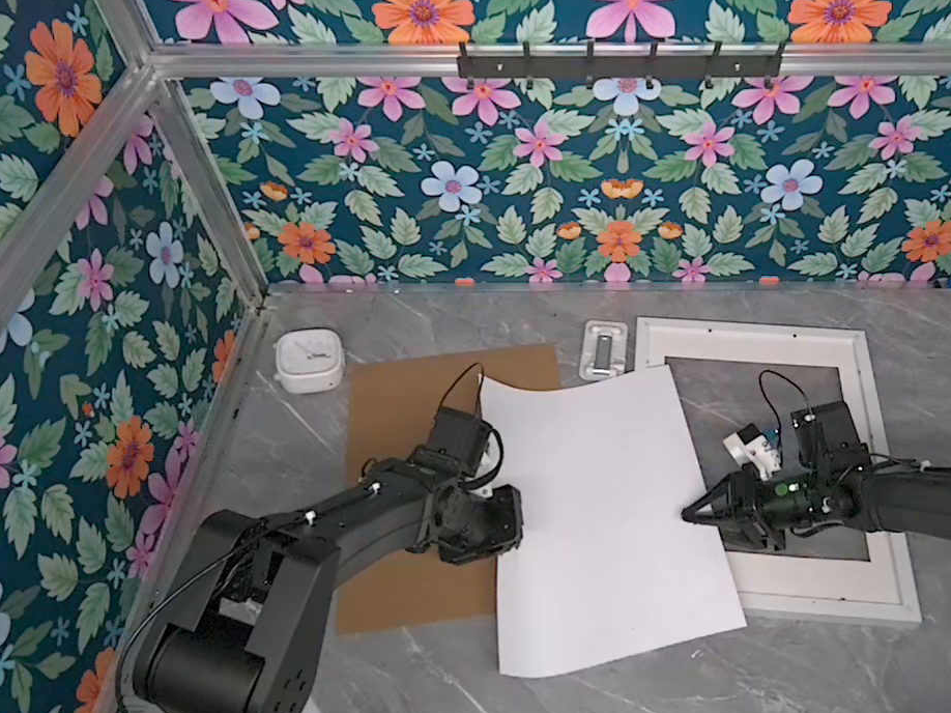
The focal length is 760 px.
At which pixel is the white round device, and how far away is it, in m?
(306, 360), 1.094 m
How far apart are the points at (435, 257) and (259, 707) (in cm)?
84.9
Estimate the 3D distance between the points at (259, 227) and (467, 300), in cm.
33.6
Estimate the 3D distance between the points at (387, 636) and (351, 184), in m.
0.629
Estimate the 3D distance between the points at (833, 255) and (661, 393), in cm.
38.8
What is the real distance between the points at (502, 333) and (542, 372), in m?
0.098
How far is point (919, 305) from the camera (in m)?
1.206
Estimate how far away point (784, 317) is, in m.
1.194
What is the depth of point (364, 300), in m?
1.212
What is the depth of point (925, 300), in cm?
122.4
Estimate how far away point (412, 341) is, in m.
1.154
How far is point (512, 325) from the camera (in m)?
1.175
